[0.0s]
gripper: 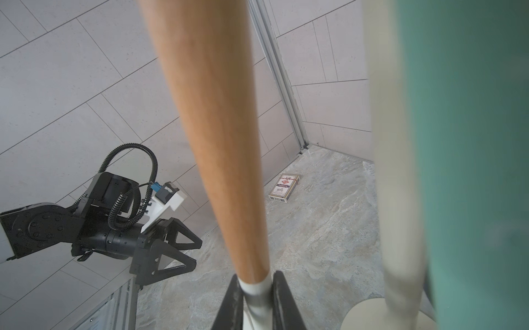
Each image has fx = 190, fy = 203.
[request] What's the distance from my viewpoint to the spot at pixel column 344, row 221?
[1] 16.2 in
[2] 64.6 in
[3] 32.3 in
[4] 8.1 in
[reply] 1
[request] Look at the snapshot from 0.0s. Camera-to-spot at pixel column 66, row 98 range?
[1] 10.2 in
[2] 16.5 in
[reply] 2
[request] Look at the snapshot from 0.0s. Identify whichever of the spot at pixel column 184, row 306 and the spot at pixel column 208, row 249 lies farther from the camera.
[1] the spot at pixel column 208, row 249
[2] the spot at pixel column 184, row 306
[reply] 1
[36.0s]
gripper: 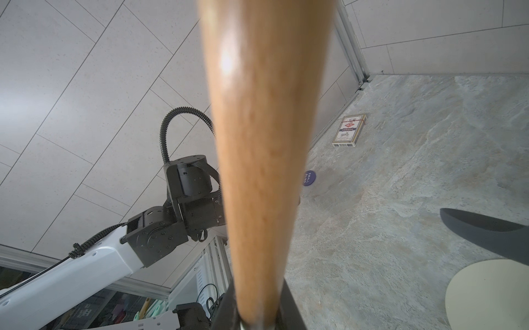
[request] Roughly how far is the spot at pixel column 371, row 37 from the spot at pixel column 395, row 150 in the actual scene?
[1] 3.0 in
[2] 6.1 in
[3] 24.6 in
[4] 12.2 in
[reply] 4
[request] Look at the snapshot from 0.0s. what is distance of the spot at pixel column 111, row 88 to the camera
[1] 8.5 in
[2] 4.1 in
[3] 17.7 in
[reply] 3
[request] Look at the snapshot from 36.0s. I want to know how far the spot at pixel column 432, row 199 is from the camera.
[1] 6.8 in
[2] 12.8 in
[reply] 2
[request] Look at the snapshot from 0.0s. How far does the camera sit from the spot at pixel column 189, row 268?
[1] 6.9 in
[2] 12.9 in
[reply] 2
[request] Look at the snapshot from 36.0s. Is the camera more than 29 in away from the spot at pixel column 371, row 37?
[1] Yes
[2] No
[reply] 2
